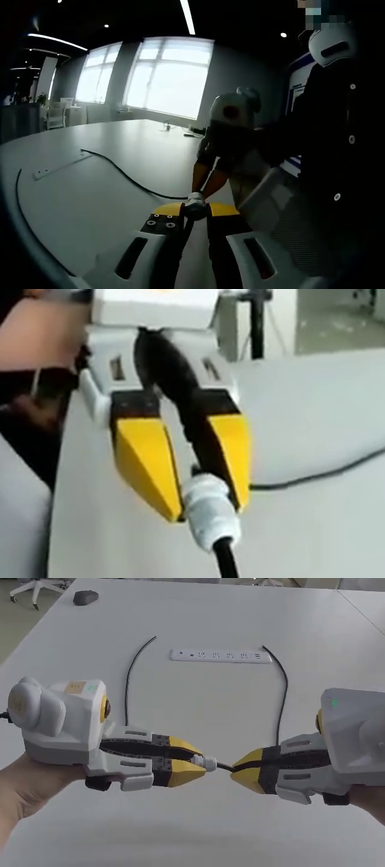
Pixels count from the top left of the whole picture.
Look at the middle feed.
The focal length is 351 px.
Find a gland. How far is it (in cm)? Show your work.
Pixel: (205, 504)
Edges: (186, 520), (232, 503)
Size in the image = √((232 - 186)² + (520 - 503)²) = 49 px
Real size ≈ 2.1 cm
Depth = focal length × real size / size in the image = 351 × 2.1 / 49 = 15.0 cm
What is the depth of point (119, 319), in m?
0.21
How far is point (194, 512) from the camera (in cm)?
14.3
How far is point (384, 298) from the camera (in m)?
3.54
